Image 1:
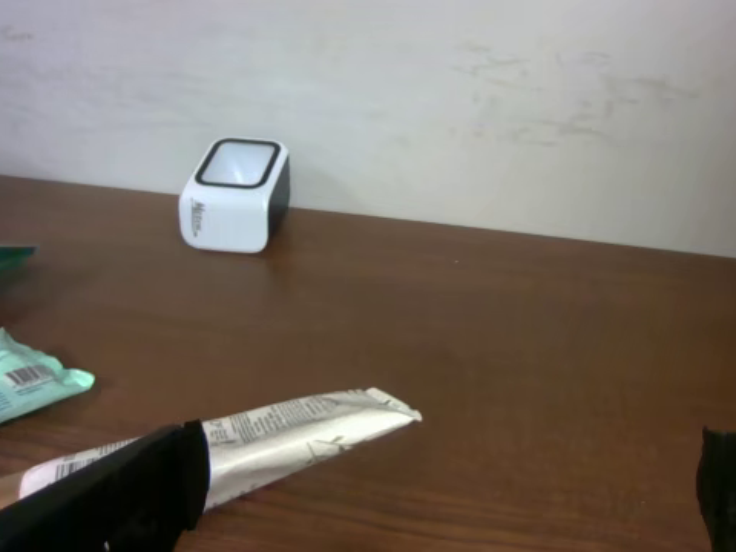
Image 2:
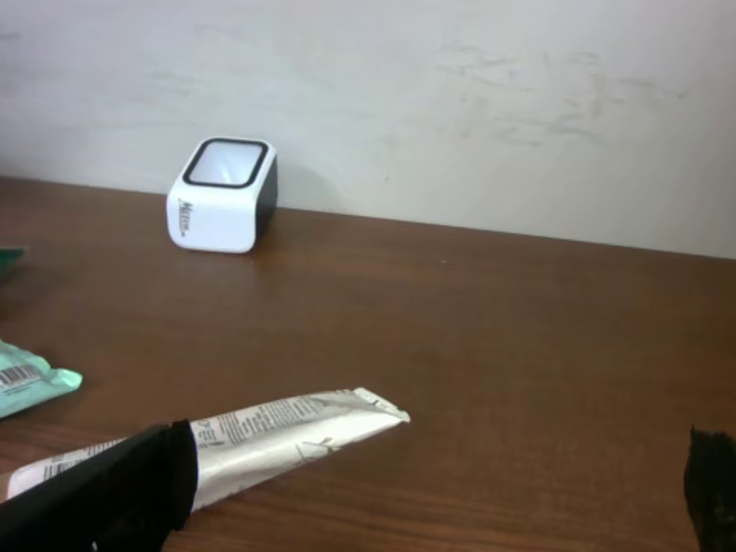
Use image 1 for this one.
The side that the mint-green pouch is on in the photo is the left.
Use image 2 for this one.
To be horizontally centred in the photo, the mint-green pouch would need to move right.
